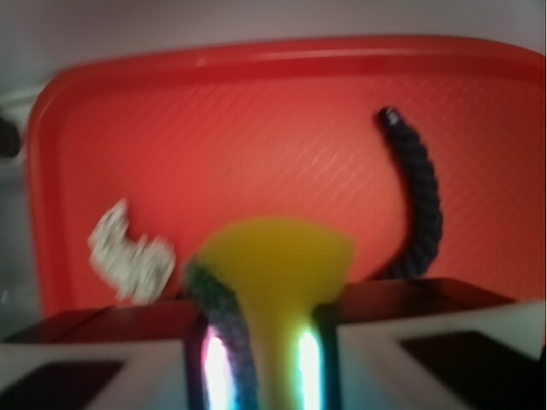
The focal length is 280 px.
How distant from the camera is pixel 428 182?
0.564 feet

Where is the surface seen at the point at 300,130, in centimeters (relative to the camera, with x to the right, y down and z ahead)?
(2.7, -5.2, 18.6)

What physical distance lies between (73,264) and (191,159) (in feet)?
0.390

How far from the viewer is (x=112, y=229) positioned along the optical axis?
192 mm

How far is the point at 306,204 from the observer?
190 millimetres

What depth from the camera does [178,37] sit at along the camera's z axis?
0.179 meters

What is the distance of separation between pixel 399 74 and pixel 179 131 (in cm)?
15.0

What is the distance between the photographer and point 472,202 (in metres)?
0.185

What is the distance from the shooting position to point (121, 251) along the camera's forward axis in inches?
7.53

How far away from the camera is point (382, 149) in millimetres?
184

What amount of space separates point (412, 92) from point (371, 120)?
0.033 metres

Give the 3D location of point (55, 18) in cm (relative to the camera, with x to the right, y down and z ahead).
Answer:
(-14.5, -13.5, 17.9)

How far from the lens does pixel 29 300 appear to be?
0.708 ft

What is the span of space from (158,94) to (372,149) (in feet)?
0.485

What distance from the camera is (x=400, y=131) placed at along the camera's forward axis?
0.175 meters

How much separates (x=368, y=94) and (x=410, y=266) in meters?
0.116

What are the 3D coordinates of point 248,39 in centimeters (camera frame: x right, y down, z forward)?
(-0.7, -11.0, 17.8)

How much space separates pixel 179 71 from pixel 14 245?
0.190 meters
